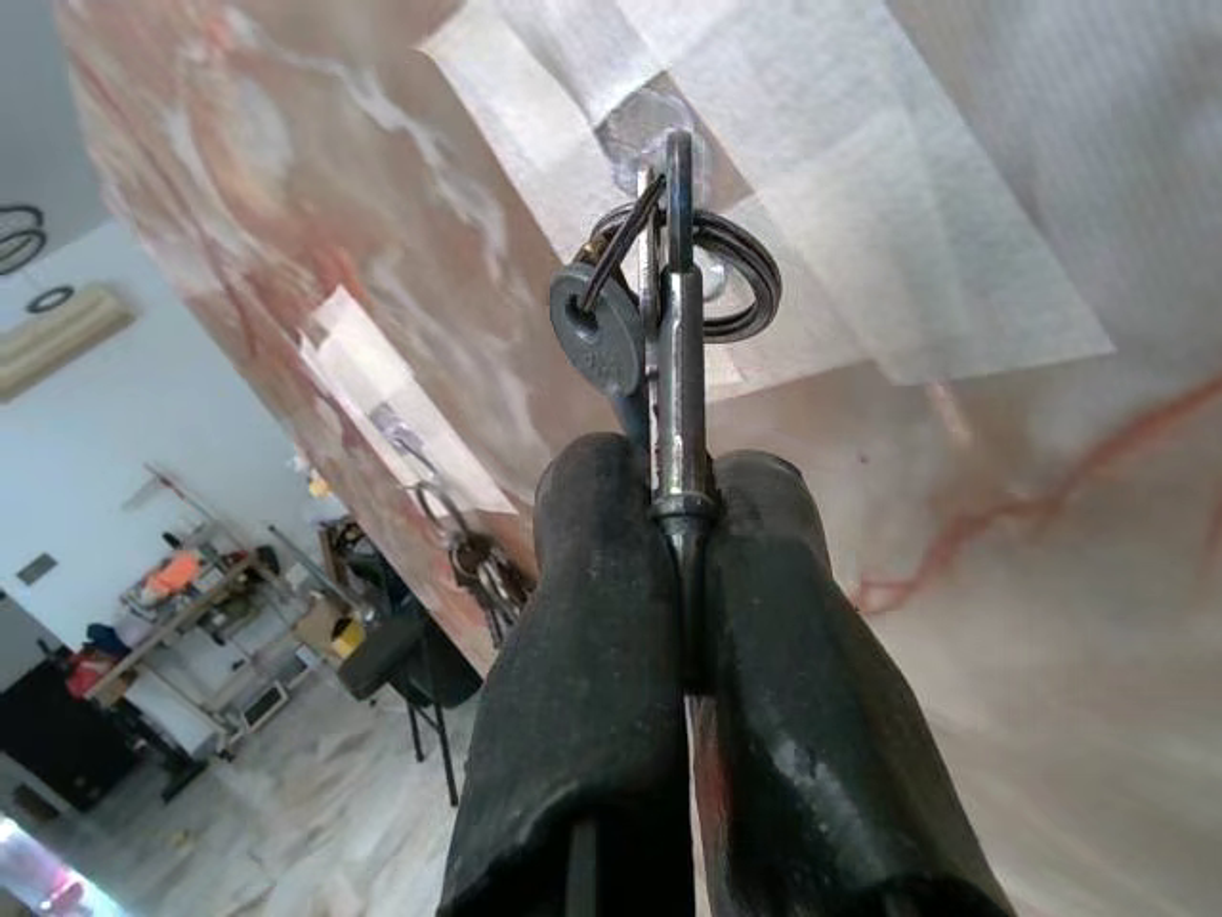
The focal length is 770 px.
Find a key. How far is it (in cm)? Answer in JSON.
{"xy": [604, 342], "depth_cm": 10.7}
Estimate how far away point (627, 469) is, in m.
0.090
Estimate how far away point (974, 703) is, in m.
0.192
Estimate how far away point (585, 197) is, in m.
0.173
